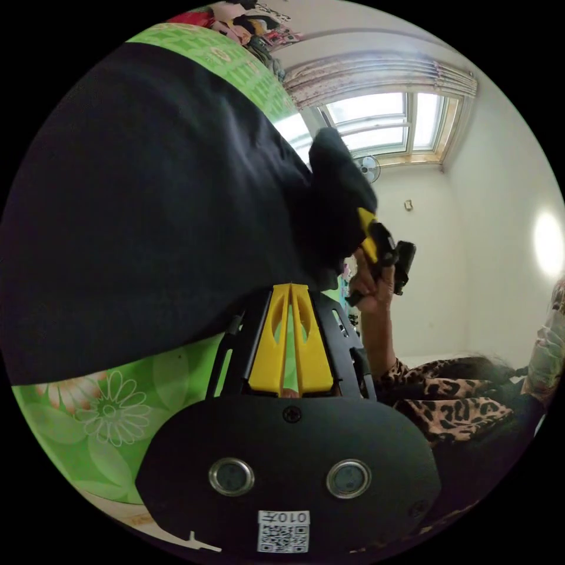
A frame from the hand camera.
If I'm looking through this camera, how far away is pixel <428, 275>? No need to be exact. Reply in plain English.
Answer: Close to 8 ft.
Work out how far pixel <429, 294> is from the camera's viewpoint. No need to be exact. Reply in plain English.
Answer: Roughly 8 ft from the viewpoint.
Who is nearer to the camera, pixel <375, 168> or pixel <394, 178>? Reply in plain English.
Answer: Pixel <375, 168> is the nearer one.
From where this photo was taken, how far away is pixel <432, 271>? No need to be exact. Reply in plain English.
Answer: It's roughly 7 ft from the lens.
